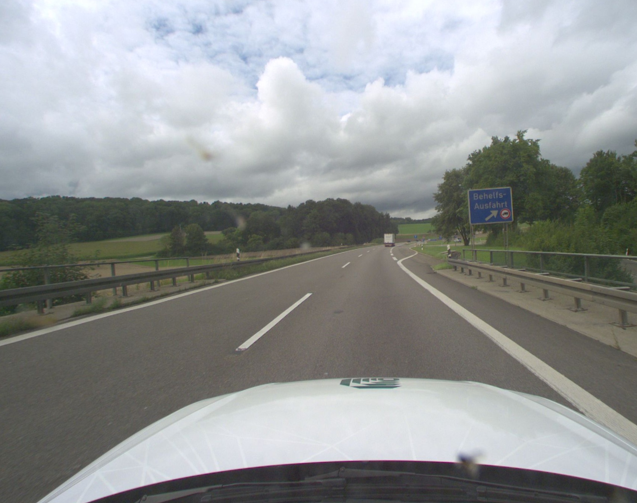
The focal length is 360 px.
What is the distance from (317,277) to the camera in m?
16.4

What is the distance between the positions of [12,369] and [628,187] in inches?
3109

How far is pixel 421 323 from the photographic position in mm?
6602

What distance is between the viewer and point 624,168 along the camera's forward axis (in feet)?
190

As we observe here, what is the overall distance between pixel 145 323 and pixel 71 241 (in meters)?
8.09

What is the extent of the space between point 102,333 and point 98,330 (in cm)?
40

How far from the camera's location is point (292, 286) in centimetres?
1321

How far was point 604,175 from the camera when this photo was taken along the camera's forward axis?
5941 centimetres

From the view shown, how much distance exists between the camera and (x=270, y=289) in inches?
486

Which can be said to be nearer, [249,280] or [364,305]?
[364,305]

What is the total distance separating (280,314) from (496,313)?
14.8 feet

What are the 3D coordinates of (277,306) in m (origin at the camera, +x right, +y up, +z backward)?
(-0.93, -1.30, -8.98)

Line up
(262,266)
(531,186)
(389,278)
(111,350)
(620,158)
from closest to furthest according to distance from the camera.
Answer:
(111,350)
(389,278)
(262,266)
(531,186)
(620,158)

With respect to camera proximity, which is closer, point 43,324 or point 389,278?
point 43,324

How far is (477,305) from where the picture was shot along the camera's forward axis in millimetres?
7893

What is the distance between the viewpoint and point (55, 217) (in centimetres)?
1372

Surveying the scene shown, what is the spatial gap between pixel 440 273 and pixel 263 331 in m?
12.6

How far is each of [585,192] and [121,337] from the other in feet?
267

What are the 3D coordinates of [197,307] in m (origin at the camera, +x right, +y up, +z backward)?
(-2.82, -1.31, -9.17)

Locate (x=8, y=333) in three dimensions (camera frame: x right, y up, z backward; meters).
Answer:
(-5.08, -1.33, -6.83)

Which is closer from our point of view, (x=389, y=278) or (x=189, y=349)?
(x=189, y=349)

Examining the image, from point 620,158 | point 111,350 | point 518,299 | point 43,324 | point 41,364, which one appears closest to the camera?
point 41,364

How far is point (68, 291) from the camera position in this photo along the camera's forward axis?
29.2 ft
